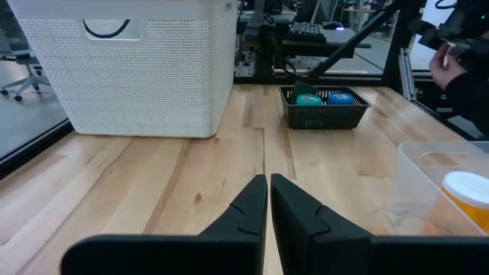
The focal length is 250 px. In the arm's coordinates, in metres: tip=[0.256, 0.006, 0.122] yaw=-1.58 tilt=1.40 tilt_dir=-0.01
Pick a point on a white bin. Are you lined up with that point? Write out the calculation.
White bin: pixel (131, 69)
Going straight down, the gripper lands: below the image
Gap right in the image ≈ -0.182 m
Gap up in the image ≈ 0.284 m
Image right, in the arm's axes = (cos(yaw), sin(yaw)) = (cos(-1.58), sin(-1.58)) = (-0.009, -1.000)
Image up, in the arm's axes = (-sin(yaw), cos(yaw)) = (1.000, -0.009)
Move = gap right × image right + gap up × image up = -0.182 × (-0.009, -1.000) + 0.284 × (1.000, -0.009) = (0.286, 0.179) m
Goal = tip + move = (0.256, 0.006) + (0.286, 0.179) = (0.542, 0.185) m
Length of the move = √(0.286² + 0.179²) = 0.337 m
Lined up (within 0.02 m)? 0.337 ≥ 0.02, so no
